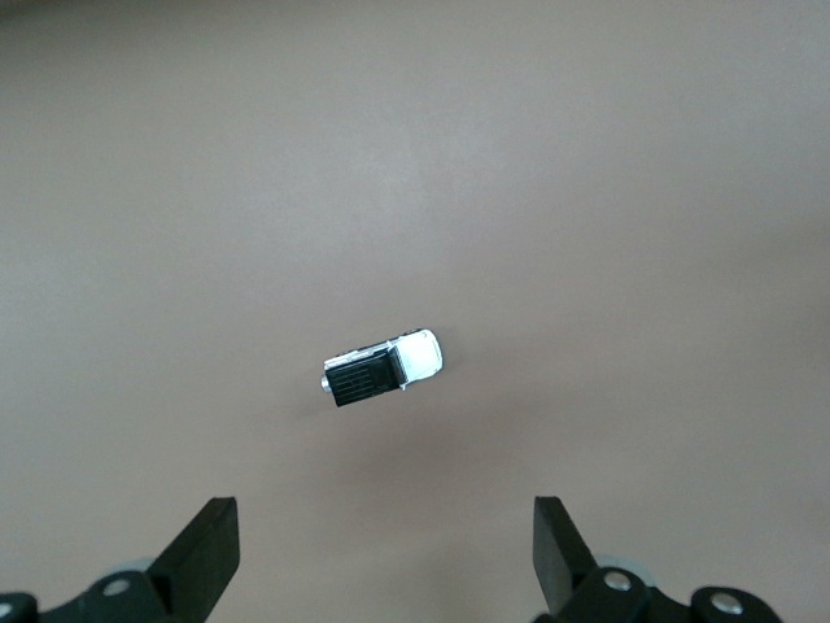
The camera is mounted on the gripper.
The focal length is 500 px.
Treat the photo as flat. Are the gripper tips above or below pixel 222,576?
Above.
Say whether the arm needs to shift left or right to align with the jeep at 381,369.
Left.
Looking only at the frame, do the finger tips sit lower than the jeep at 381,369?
Yes.
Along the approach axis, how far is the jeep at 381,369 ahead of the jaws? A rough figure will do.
About 36 cm.
